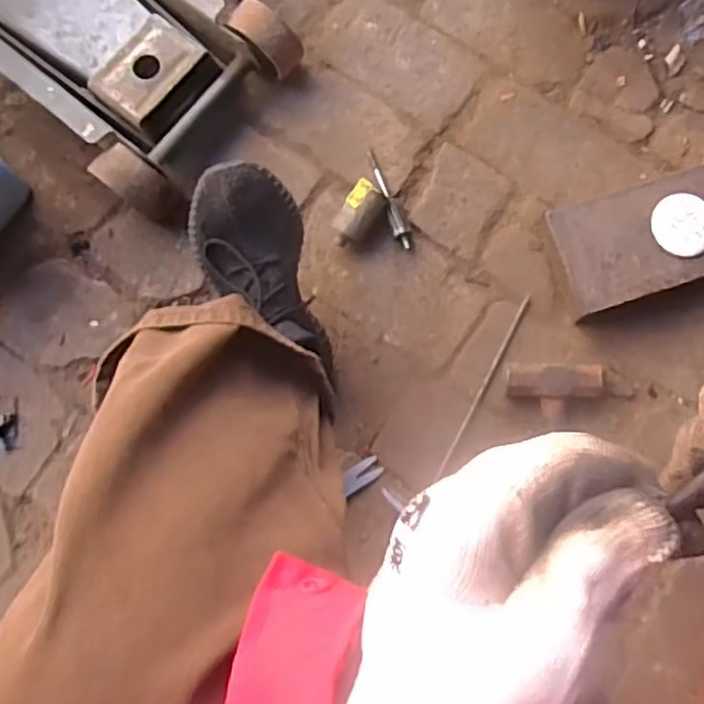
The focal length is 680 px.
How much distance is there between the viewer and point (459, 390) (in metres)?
0.753

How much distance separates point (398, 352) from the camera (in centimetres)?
77.1

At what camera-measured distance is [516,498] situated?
0.656ft

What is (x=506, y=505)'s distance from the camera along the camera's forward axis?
20.0 cm

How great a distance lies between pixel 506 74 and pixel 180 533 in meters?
0.652

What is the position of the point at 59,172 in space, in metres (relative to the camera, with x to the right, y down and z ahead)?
(-0.343, -0.217, 0.852)

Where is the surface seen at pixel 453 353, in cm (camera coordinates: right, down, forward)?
(11.5, 0.0, 76.0)

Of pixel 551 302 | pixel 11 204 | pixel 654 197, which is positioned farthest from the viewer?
pixel 11 204

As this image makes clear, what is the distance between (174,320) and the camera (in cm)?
54.0

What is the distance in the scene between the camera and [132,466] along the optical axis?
0.386 m

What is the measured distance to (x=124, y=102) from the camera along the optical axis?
30.34 inches

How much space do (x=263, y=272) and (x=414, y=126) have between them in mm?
286

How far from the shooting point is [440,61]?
2.595 feet

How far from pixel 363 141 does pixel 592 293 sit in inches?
12.64

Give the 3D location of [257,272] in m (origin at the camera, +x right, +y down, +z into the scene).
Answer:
(-0.084, -0.075, 0.643)

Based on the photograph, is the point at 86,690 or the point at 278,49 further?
the point at 278,49

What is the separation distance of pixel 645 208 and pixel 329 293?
361mm

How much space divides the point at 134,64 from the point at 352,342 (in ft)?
1.298

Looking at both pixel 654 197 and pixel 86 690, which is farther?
pixel 654 197

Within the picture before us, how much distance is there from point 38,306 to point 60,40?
301mm

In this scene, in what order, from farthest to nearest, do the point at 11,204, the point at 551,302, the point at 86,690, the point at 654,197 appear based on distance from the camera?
the point at 11,204
the point at 551,302
the point at 654,197
the point at 86,690

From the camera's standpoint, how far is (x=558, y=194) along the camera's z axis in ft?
2.494

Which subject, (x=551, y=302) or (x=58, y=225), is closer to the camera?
(x=551, y=302)
